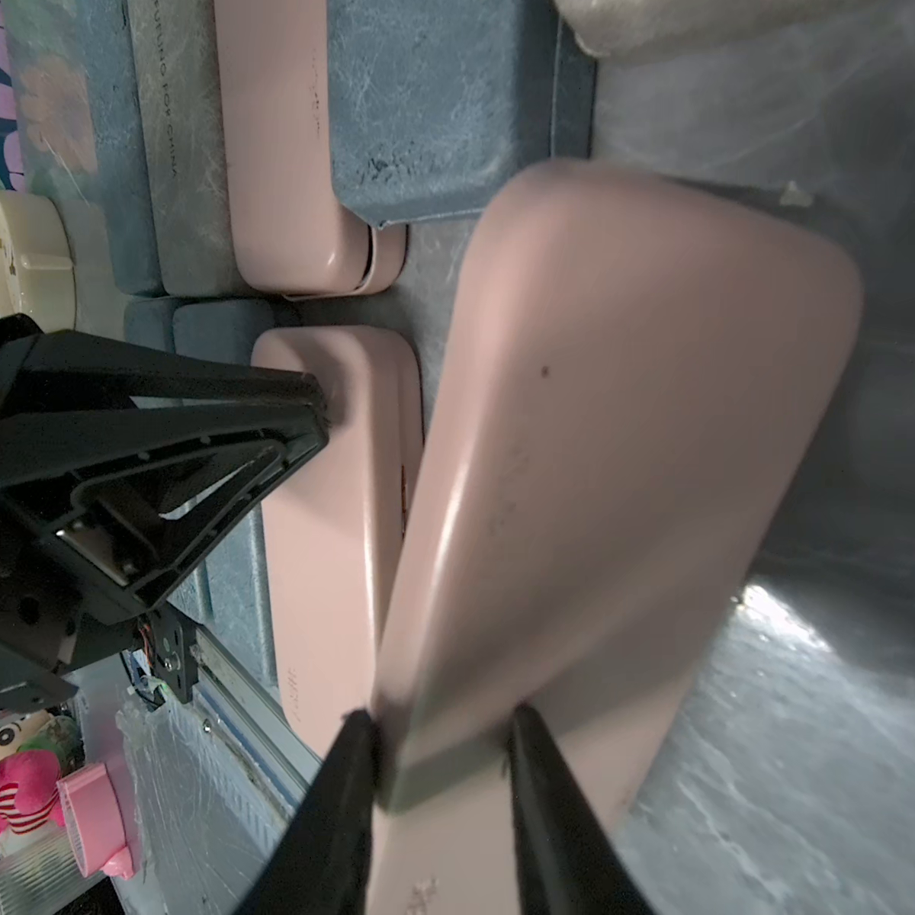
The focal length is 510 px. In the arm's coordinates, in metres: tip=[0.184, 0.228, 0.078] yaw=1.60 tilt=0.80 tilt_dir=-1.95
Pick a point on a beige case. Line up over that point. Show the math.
Beige case: at (658, 319)
Going straight down, the gripper lands at: (425, 740)
Gap right in the image ~ 0.030 m
Gap up in the image ~ 0.070 m
Image right, in the arm's axes = (cos(yaw), sin(yaw)) = (cos(1.60), sin(1.60)) = (-0.029, 1.000)
Image up, in the arm's axes = (-sin(yaw), cos(yaw)) = (-1.000, -0.029)
Move = gap right * image right + gap up * image up = 0.030 * (-0.029, 1.000) + 0.070 * (-1.000, -0.029) = (-0.071, 0.028) m
Target = tip + move = (0.184, 0.228) + (-0.071, 0.028) = (0.113, 0.256) m
Distance to move = sqrt((-0.071)**2 + 0.028**2) = 0.076 m
Lined up before moving (within 0.02 m)? 0.076 >= 0.02, so no
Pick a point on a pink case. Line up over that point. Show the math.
Pink case: at (338, 509)
Going straight down, the gripper lands at: (425, 740)
Gap right in the image ~ -0.081 m
Gap up in the image ~ 0.015 m
Image right, in the arm's axes = (cos(yaw), sin(yaw)) = (cos(1.60), sin(1.60)) = (-0.029, 1.000)
Image up, in the arm's axes = (-sin(yaw), cos(yaw)) = (-1.000, -0.029)
Move = gap right * image right + gap up * image up = -0.081 * (-0.029, 1.000) + 0.015 * (-1.000, -0.029) = (-0.013, -0.081) m
Target = tip + move = (0.184, 0.228) + (-0.013, -0.081) = (0.171, 0.147) m
Distance to move = sqrt((-0.013)**2 + (-0.081)**2) = 0.082 m
Lined up before moving (within 0.02 m)? 0.082 >= 0.02, so no
